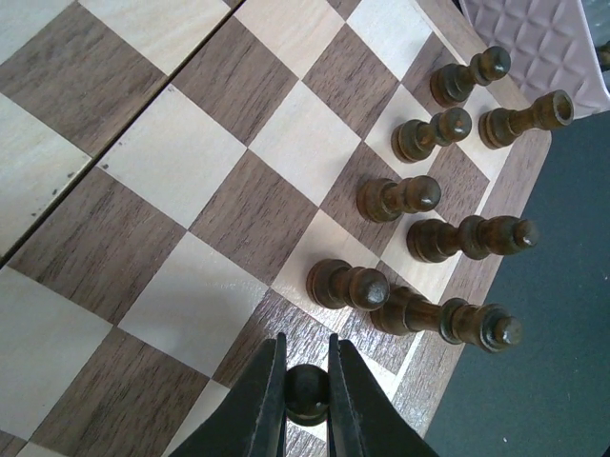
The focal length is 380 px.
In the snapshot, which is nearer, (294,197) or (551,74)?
(294,197)

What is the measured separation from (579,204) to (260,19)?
0.224 m

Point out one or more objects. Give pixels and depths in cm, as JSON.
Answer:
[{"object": "pinkish tin", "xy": [534, 43], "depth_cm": 17.3}]

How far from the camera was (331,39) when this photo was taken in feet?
0.421

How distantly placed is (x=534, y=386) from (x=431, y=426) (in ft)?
0.250

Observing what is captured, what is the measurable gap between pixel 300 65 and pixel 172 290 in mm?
82

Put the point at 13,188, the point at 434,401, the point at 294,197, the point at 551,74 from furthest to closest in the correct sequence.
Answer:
the point at 551,74 → the point at 434,401 → the point at 294,197 → the point at 13,188

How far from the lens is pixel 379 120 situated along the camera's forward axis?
0.136 meters

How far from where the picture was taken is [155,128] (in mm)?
102

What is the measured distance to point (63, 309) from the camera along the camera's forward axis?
90 mm

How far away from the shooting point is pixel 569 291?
22.3cm

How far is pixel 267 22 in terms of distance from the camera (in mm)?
118

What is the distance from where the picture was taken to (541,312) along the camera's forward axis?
0.690 ft

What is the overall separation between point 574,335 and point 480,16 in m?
0.190

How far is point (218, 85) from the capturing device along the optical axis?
11.0 cm

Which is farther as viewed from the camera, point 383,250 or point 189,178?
point 383,250

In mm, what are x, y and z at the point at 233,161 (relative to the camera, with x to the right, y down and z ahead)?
(-21, -21, 111)

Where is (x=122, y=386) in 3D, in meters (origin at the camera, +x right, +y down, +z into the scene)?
(-0.047, 0.040, 0.095)
